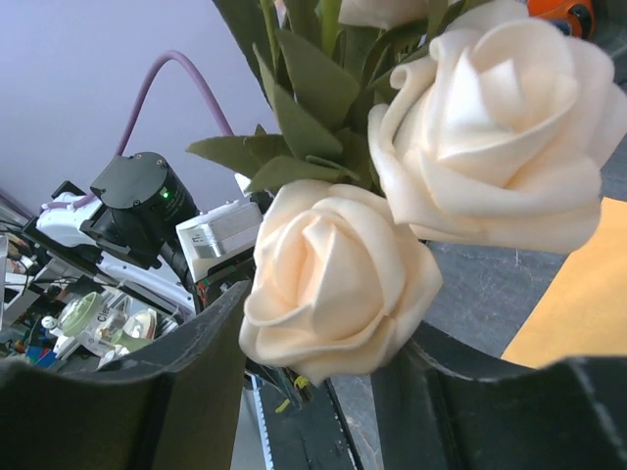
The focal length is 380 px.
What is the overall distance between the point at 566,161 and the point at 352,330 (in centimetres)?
5.6

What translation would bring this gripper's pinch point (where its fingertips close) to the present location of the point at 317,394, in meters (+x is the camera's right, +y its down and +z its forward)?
(0.011, 0.205, 0.394)

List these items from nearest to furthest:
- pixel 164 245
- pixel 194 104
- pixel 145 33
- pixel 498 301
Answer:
pixel 164 245 < pixel 498 301 < pixel 145 33 < pixel 194 104

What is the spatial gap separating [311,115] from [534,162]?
5.2cm

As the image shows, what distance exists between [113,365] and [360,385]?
48.2 cm

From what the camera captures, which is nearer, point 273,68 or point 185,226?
point 273,68

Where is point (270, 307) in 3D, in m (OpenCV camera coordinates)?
(-0.010, 0.017, 0.092)

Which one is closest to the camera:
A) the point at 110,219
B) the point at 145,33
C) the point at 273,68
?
the point at 273,68

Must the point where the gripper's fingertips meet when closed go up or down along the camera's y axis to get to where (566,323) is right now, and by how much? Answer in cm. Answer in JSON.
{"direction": "down", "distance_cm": 6.8}

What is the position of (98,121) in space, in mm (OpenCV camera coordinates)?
(-382, -204, 679)

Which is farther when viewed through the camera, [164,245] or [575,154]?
[164,245]

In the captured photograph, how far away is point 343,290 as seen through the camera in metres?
0.085

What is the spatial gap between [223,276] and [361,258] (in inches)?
8.10

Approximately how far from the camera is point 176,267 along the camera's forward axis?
33.4cm

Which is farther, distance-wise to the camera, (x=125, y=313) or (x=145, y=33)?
(x=125, y=313)

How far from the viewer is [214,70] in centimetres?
69.9

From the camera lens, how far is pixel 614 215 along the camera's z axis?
0.425 meters

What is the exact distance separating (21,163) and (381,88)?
0.803 meters

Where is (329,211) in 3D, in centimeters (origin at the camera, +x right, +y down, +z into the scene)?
(0.4, -0.6, 8.9)

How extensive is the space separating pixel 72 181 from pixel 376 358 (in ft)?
2.590

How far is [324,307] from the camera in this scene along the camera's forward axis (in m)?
0.085

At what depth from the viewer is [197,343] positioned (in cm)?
8.7

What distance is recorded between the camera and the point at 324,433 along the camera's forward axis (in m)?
0.498

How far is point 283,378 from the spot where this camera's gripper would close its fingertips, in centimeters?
18.8

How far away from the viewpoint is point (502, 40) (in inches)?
2.80

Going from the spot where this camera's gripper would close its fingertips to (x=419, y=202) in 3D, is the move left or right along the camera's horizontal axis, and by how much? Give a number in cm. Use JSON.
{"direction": "right", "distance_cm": 2.4}

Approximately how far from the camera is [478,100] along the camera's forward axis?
6.8 centimetres
